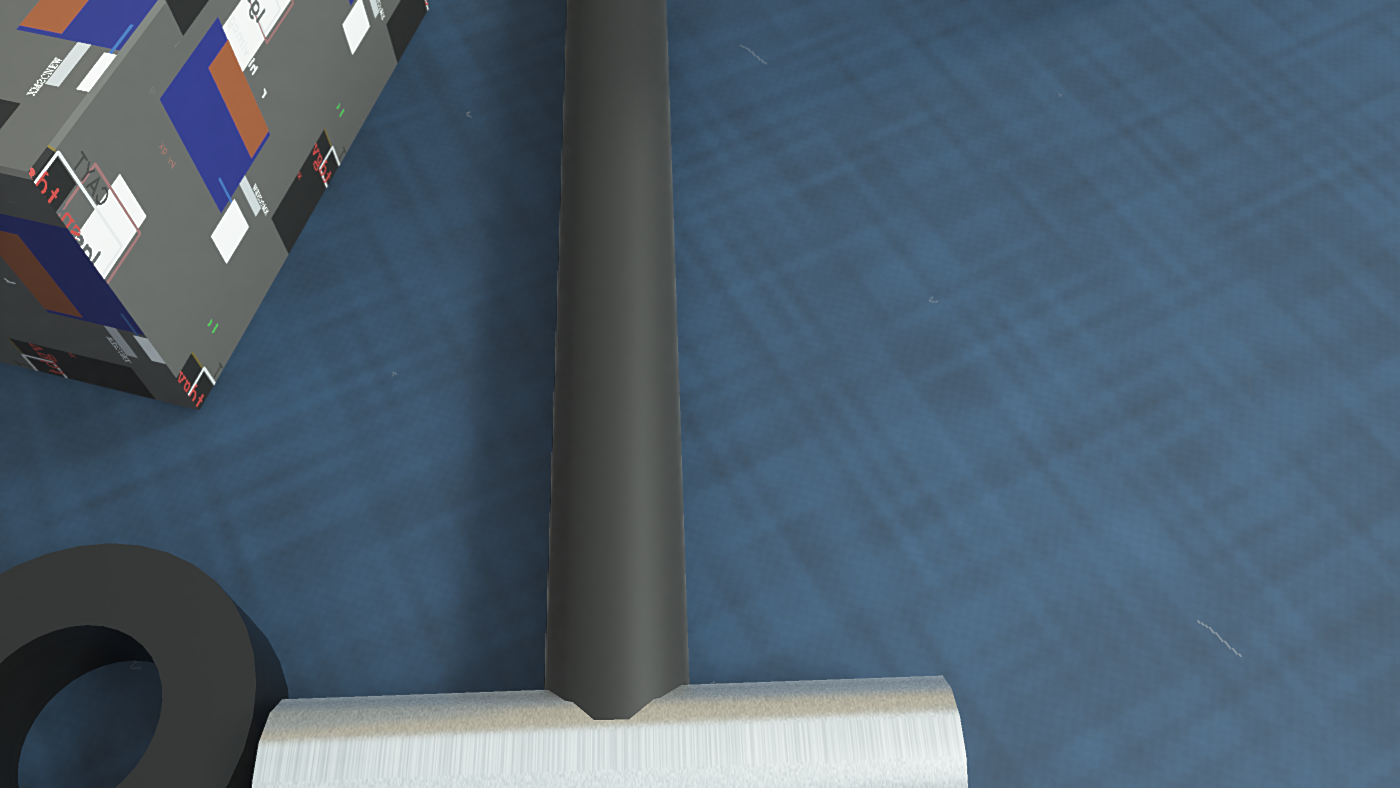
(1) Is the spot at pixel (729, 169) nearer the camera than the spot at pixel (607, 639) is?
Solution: no
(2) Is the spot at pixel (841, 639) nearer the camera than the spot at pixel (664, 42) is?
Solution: yes
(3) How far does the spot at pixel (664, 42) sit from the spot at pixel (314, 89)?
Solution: 8.1 centimetres
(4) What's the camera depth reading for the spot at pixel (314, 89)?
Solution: 25.6 centimetres
